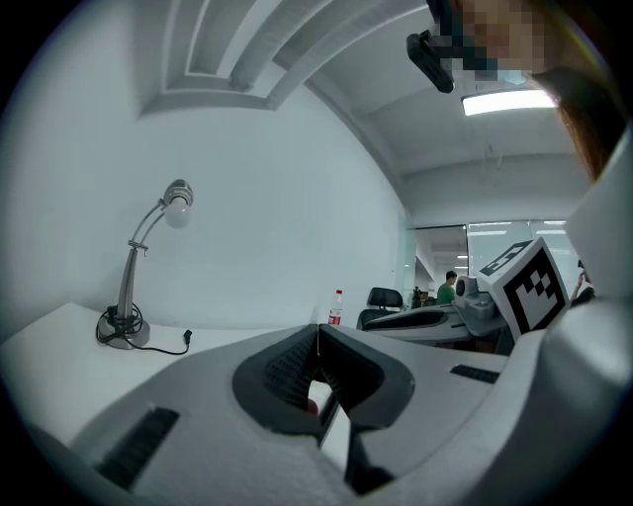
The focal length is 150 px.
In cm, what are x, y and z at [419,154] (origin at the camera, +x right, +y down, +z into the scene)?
(180.4, -172.1, 204.5)

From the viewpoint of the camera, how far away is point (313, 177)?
0.825 m

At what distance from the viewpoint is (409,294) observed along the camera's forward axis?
2.074 m

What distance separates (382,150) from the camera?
6.712 feet

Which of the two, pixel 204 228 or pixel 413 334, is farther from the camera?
pixel 204 228

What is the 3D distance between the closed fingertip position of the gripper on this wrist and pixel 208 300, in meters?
0.558

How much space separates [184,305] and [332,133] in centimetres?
136.9

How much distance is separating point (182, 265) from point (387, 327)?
1.988 feet

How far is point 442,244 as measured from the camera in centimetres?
401.5

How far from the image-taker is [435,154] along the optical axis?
1.918 metres

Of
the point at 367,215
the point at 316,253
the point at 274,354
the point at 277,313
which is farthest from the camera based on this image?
the point at 367,215

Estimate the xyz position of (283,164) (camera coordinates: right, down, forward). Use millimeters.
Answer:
(-172, -448, 689)

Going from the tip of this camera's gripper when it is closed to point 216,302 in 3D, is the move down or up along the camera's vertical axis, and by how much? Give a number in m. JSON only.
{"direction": "down", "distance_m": 0.138}

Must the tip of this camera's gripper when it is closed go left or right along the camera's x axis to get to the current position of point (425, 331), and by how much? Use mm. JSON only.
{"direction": "right", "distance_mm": 84}

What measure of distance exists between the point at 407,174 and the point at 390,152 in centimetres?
63.5

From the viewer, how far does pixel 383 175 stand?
5.205 feet

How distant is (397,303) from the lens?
4.157 feet

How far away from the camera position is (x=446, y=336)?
85 millimetres

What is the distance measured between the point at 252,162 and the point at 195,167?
24.5 centimetres

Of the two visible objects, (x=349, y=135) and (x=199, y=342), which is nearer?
(x=199, y=342)

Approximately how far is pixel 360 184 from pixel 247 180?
3.148 ft

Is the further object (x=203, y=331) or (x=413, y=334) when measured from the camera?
(x=203, y=331)

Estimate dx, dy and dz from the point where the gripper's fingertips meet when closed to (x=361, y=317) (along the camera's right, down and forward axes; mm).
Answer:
(363, 495, 1054)

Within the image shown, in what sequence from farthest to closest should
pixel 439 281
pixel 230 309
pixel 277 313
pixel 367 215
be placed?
1. pixel 439 281
2. pixel 367 215
3. pixel 277 313
4. pixel 230 309

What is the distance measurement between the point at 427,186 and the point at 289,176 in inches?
110.22

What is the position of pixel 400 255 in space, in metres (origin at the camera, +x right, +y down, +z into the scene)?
(1.121, 0.042, 1.870)

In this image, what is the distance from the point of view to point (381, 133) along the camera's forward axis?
1886 millimetres
